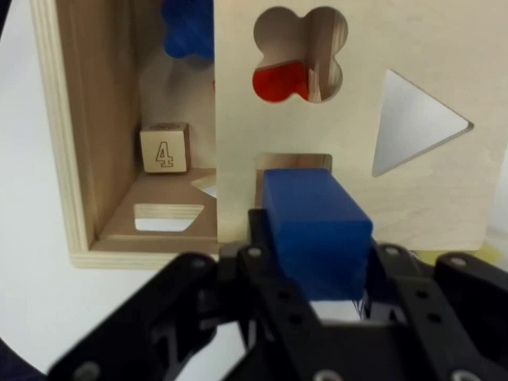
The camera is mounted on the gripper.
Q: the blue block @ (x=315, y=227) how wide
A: 3.2 cm
